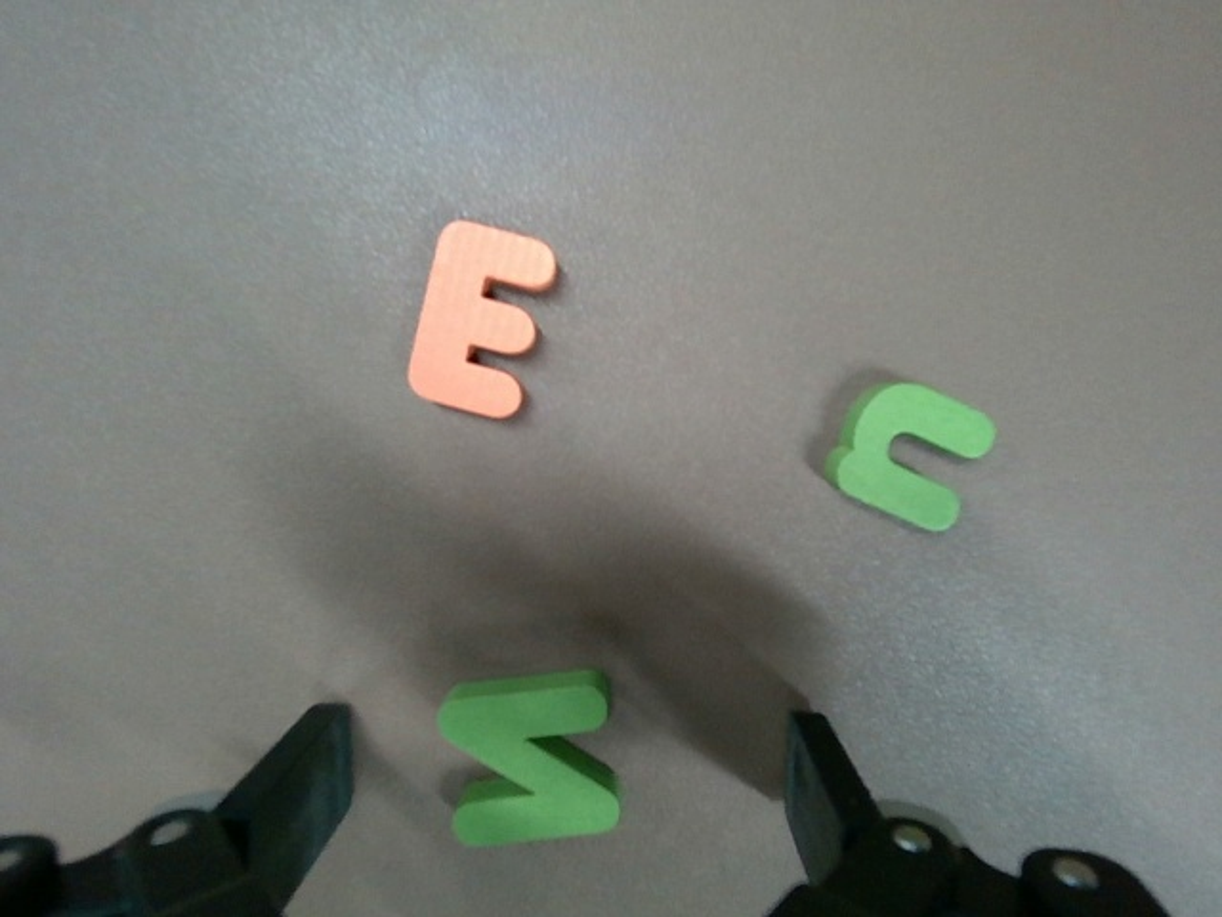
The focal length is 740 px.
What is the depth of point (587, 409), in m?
0.137
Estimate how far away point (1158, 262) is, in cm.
13.7
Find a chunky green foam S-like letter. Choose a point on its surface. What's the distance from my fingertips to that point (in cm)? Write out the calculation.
Where the fingertips would meet: pixel (570, 747), depth ≈ 16.4 cm
Chunky green foam S-like letter: pixel (558, 791), depth ≈ 14.0 cm
Ahead = object depth - fingertip depth = 14.0 - 16.4 = -2.4 cm
Right of the fingertips ≈ -0.1 cm
Down from the fingertips ≈ 0.0 cm
Distance = √(ahead² + right² + down²) = √((-2.4)² + (-0.1)² + 0.0²) = 2.4 cm
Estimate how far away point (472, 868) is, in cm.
14.7
